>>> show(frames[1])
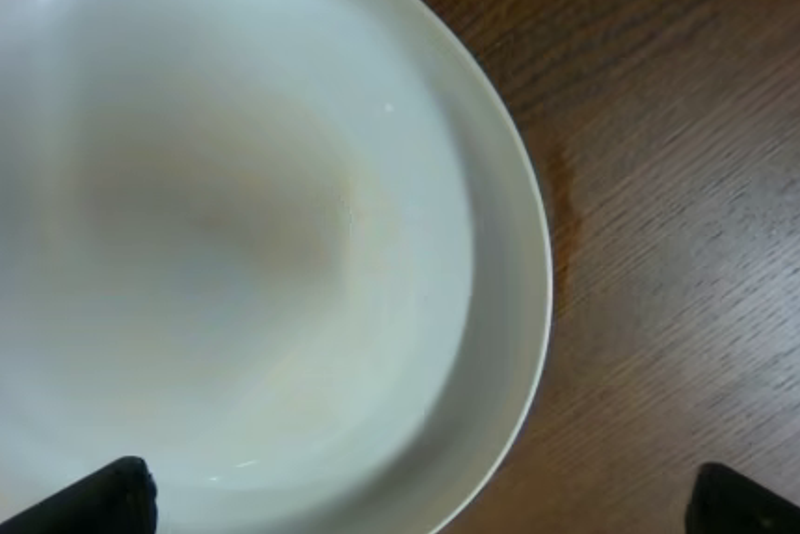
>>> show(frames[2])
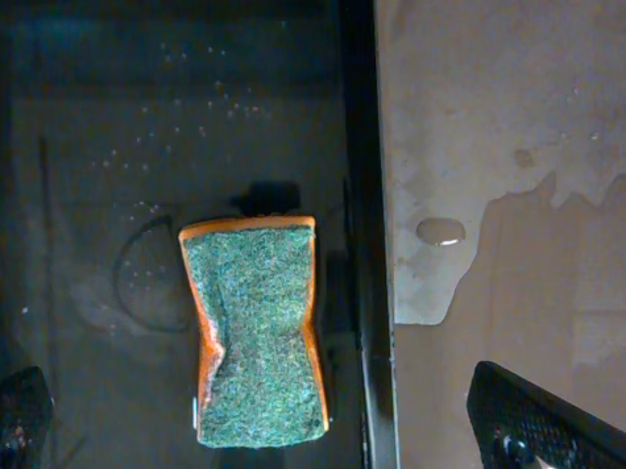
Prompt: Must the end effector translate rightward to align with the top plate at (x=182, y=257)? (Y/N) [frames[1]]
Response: N.

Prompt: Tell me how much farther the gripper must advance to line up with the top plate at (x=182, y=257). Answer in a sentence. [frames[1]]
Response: Ignoring sideways offset, the top plate at (x=182, y=257) is ahead of the fingertips along the gripper's pointing direction by 9.3 centimetres.

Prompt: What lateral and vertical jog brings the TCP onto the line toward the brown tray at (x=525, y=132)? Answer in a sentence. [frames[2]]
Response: To face the brown tray at (x=525, y=132) head-on, the hand should translate 11.8 centimetres to the right and 3.1 centimetres up.

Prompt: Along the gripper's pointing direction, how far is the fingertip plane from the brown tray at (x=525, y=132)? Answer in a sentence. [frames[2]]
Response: The gripper's remaining advance to be level with the brown tray at (x=525, y=132) is 12.0 centimetres.

